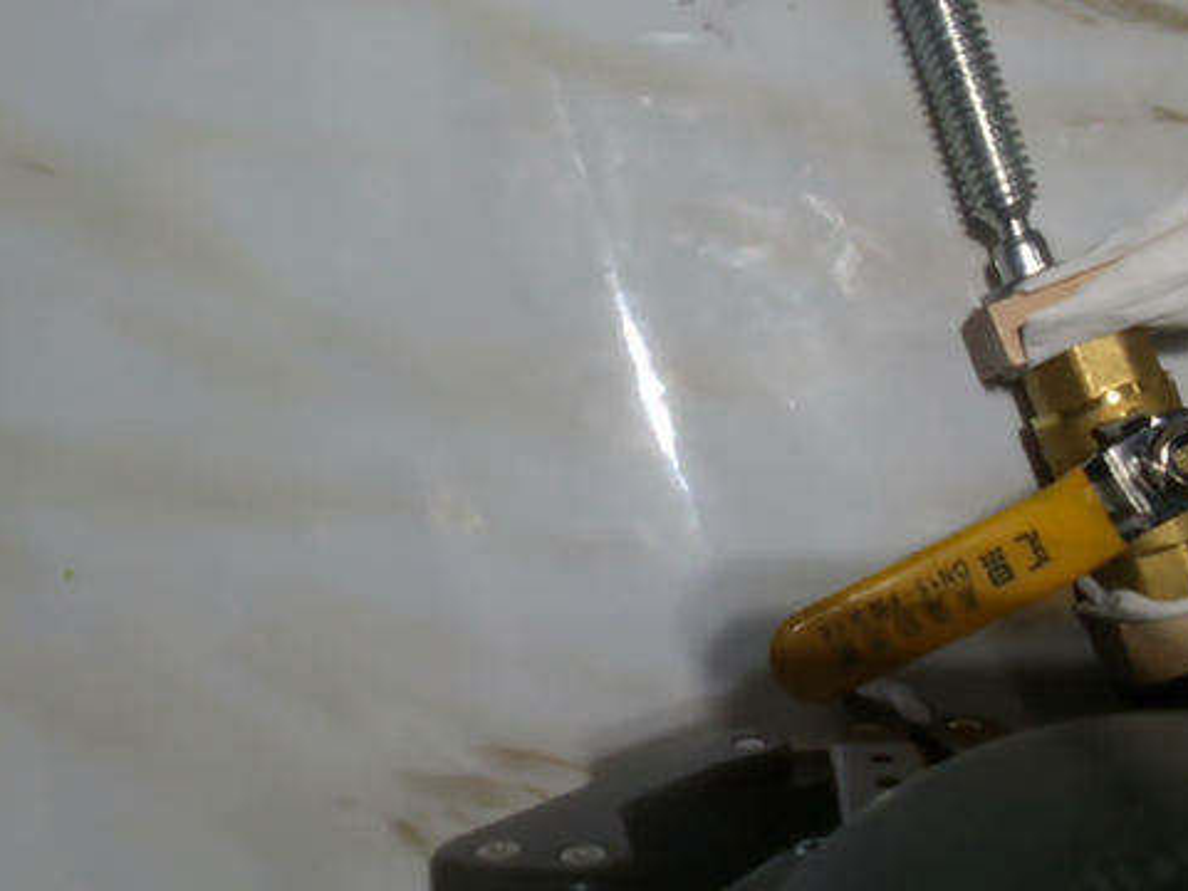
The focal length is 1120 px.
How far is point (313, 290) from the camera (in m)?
0.270
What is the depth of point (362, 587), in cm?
26.6
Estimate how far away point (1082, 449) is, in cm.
23.7
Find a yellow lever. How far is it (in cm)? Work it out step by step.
Pixel: (991, 570)
Edges: (984, 524), (1029, 603)
Span in the image = √((1029 - 984)² + (603 - 524)²) = 91 px
Real span ≈ 1.9 cm
Distance = focal length × real span / span in the image = 1120 × 1.9 / 91 = 23.4 cm
